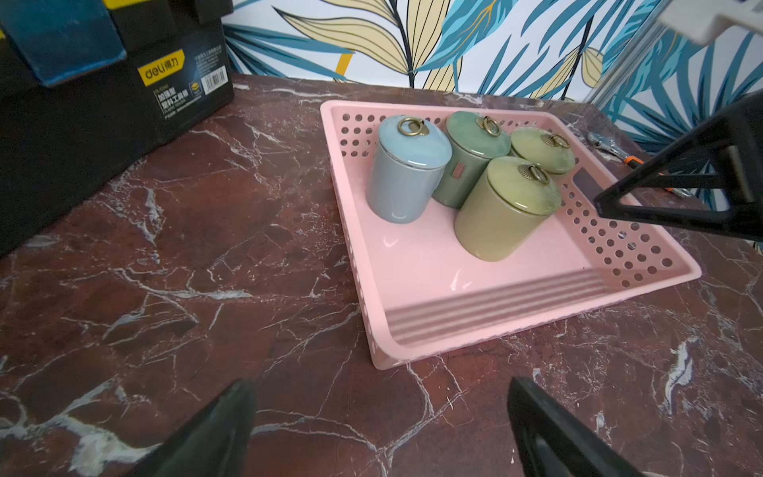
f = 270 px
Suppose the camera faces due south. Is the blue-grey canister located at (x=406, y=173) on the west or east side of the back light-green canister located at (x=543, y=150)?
east

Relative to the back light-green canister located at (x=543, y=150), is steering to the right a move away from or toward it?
toward

